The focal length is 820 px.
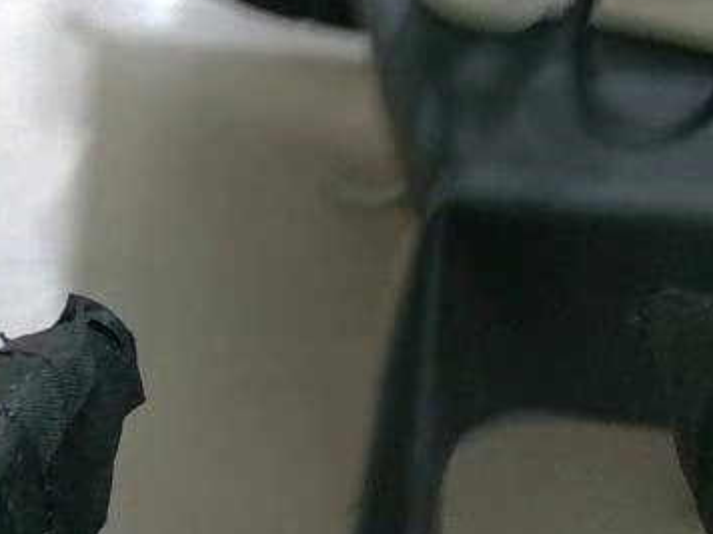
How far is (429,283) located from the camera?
11.13 inches

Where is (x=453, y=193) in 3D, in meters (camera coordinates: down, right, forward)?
(-0.024, 0.032, 0.272)

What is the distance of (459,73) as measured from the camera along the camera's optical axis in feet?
1.007

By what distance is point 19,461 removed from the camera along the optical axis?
0.069m

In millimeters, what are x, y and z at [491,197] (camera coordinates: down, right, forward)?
(-23, 45, 273)

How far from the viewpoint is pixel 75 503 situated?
8.1cm

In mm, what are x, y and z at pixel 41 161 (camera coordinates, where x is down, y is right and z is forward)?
(-131, -390, 999)

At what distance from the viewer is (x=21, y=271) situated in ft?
3.009

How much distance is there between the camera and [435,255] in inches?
11.02

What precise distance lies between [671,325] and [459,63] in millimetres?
229

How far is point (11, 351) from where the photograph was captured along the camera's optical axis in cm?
8.3

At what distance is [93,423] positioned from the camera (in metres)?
0.085

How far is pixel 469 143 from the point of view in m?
0.283
